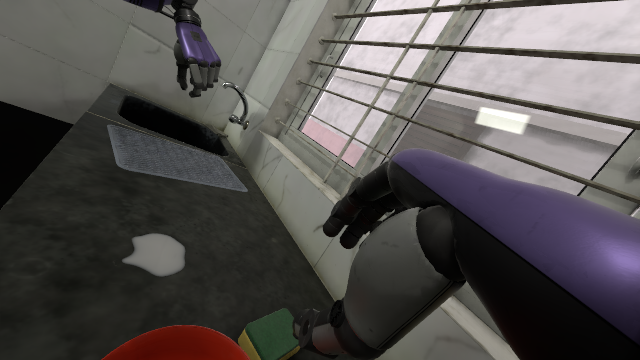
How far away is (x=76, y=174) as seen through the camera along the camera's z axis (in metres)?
0.482

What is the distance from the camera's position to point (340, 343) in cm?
14.8

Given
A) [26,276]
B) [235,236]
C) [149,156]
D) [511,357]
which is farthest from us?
[149,156]

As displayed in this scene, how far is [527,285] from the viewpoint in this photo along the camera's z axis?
0.073m

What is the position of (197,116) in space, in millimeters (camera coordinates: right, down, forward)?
(-753, -390, 1431)

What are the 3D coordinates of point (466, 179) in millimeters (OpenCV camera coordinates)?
(74, 0, 118)

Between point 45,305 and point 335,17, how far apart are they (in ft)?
4.311

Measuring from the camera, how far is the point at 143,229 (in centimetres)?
45.0

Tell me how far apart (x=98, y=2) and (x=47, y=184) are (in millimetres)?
1105

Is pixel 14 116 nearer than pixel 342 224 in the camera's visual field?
No

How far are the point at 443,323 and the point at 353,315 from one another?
38.4cm

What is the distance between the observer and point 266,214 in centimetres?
80.7

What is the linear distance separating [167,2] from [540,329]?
1.193 meters

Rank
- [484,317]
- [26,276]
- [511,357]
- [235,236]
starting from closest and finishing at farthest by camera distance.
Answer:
[26,276]
[511,357]
[484,317]
[235,236]

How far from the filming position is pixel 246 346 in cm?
34.3

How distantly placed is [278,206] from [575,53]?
0.844 metres

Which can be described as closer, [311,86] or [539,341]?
[539,341]

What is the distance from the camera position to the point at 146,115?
1244 mm

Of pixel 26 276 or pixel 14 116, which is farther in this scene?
pixel 14 116

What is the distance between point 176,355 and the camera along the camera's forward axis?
0.264 metres

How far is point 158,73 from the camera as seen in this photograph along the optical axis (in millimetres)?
1242

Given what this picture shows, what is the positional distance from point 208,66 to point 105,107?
0.408 m

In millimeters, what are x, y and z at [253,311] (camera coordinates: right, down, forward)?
(-120, 238, 422)
